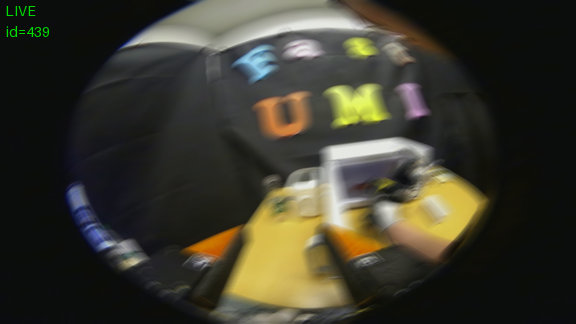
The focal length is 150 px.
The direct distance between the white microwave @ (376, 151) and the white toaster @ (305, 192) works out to 30.8 centimeters.
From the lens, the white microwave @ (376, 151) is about 44.4 centimeters away.
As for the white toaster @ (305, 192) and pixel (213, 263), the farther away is the white toaster @ (305, 192).
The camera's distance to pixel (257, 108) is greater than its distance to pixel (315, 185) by 32.6 centimeters.
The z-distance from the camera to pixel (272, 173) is 90.0 centimeters.
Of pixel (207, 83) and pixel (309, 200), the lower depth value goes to pixel (309, 200).
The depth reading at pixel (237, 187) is 88.3 centimeters.
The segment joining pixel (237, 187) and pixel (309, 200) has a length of 54.9 centimeters.
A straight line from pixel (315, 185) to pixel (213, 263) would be 45.4 centimeters long.
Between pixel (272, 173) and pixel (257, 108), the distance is 47.9 centimeters.
